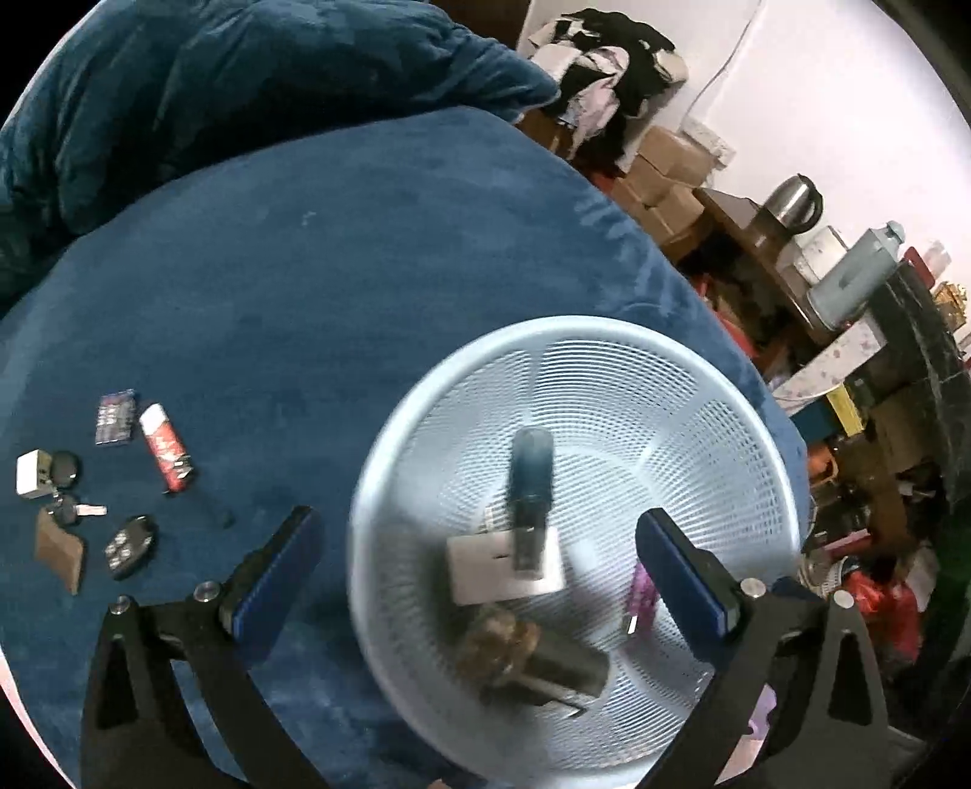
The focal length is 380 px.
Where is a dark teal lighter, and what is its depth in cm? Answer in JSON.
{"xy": [531, 486], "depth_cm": 20.7}
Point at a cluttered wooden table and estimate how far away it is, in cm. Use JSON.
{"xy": [741, 213], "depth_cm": 78.9}
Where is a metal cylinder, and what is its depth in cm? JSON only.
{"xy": [534, 662], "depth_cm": 15.1}
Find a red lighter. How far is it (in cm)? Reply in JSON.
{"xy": [164, 446], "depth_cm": 19.5}
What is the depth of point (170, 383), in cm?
22.9
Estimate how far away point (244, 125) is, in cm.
35.1
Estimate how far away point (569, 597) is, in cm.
20.6
